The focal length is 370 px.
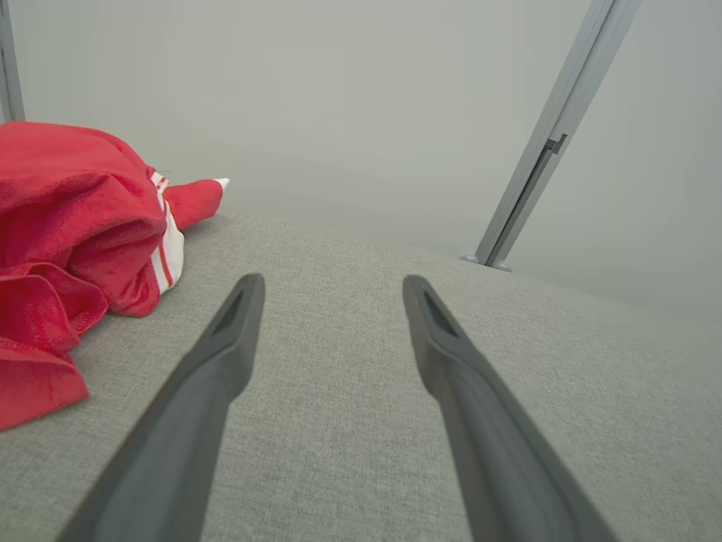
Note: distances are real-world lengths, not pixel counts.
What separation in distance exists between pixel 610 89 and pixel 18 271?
777 millimetres

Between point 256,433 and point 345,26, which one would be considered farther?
point 345,26

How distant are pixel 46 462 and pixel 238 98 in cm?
62.5

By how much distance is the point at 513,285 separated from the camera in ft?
1.36

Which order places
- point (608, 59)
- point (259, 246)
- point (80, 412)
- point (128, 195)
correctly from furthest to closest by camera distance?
point (608, 59)
point (259, 246)
point (128, 195)
point (80, 412)

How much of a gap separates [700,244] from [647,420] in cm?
63.1

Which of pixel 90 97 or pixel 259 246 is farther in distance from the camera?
pixel 90 97

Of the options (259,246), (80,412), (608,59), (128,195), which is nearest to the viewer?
(80,412)

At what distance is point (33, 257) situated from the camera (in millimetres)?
202

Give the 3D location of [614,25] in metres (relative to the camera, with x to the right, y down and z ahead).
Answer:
(0.387, -0.374, 0.548)

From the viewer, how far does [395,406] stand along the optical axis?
238mm

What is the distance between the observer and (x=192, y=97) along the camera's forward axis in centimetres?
64.7

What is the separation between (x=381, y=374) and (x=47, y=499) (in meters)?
0.19

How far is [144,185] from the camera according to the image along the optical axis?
24.0 centimetres

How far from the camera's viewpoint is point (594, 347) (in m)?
0.34

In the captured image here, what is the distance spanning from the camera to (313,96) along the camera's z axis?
63.1 centimetres

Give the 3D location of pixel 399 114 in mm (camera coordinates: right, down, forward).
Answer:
(68, -272, 635)

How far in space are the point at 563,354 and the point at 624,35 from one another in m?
0.54

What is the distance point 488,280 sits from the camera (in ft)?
1.35

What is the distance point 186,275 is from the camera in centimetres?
29.6

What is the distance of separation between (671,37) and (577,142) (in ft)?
0.63

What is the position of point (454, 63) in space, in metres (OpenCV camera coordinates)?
(0.152, -0.335, 0.589)

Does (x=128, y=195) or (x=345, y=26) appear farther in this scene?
(x=345, y=26)
